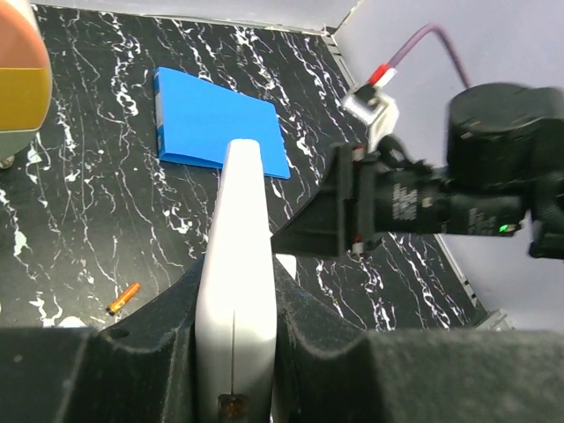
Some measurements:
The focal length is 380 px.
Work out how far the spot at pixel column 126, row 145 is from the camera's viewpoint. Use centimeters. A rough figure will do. I'd estimate 50 cm.
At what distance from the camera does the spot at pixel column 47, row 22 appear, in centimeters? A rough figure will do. 52 cm from the camera.
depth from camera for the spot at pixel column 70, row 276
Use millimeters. Somewhere near 396 mm.
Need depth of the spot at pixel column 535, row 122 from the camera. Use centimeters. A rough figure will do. Somewhere near 25 cm.
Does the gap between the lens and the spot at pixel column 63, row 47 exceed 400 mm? yes
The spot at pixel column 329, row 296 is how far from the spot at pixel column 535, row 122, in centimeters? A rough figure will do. It comes to 39 cm.
